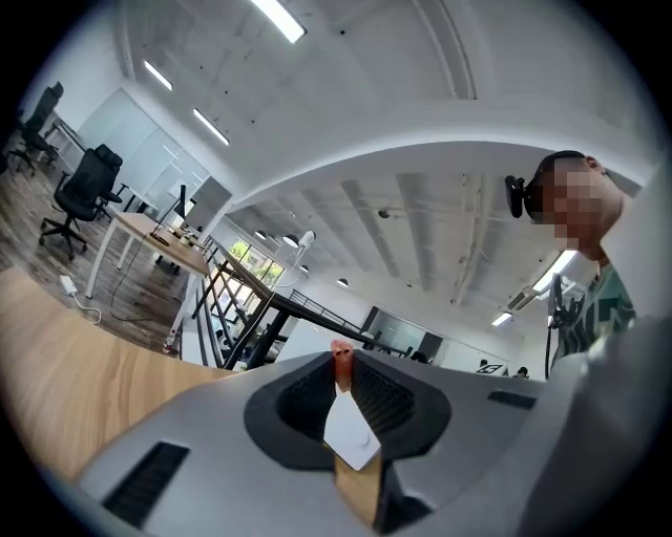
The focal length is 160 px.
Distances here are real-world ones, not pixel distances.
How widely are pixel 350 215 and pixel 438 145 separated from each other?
3.93 metres

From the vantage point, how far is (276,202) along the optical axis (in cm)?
576.0

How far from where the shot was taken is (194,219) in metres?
3.93

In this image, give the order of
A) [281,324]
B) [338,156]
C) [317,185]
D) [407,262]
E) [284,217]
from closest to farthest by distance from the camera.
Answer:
[281,324] → [338,156] → [317,185] → [407,262] → [284,217]

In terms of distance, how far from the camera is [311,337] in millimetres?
516

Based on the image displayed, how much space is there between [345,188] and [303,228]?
3665 millimetres

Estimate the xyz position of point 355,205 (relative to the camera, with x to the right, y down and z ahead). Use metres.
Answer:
(0.429, -1.681, 3.780)

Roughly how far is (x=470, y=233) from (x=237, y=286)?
9.12 m

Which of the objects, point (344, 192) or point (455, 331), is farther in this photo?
point (455, 331)

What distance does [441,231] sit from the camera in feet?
9.83

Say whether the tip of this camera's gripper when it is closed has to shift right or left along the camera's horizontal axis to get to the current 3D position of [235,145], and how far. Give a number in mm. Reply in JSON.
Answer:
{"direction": "left", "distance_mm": 2979}

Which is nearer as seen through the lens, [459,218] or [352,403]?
[352,403]

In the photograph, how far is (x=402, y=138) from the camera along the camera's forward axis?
880 mm

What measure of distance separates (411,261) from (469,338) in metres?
3.32

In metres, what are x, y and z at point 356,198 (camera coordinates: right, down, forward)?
(0.449, -1.815, 3.698)

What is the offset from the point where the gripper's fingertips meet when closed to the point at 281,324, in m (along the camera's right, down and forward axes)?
(-0.350, 0.268, 0.796)

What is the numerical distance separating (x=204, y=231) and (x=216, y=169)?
185.7 cm

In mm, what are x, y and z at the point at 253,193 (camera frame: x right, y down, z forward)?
(-1755, -1631, 2863)

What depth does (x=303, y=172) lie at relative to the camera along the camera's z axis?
4.989ft

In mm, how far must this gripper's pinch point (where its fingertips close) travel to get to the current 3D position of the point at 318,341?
426

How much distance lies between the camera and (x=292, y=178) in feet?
5.58

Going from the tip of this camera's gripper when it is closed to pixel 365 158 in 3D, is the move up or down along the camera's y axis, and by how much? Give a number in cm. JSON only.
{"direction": "up", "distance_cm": 89.7}

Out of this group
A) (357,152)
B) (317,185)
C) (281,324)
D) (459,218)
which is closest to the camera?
(281,324)

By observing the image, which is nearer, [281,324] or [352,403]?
[352,403]

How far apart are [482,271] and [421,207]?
219.8cm

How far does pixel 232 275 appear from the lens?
7.10 metres

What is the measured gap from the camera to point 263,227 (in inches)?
287.81
